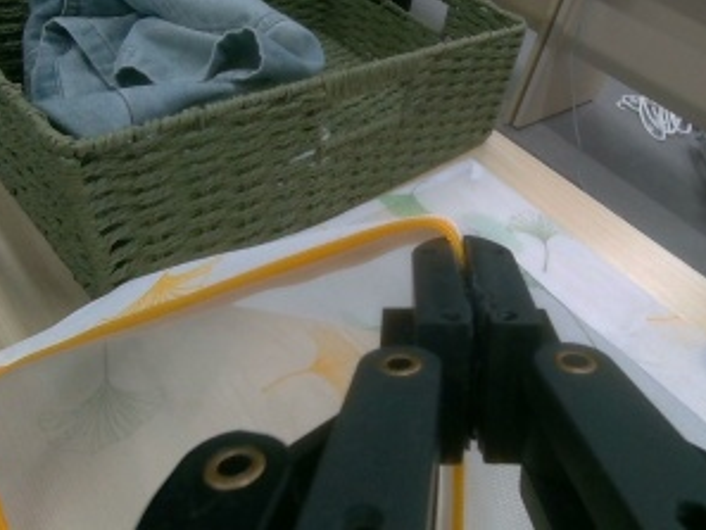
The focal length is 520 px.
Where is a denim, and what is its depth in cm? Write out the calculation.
Position in the image: (153, 39)
Edge pixels: (24, 48), (319, 48)
Span in the image = 319 − 24 = 295 px
Physical span ≈ 20.6 cm
Distance = focal length × physical span / span in the image = 520 × 20.6 / 295 = 36.3 cm
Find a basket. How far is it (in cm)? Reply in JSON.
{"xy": [167, 191], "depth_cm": 26.3}
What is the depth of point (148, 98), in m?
0.288
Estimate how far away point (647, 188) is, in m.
1.818
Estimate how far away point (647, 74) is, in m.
1.500
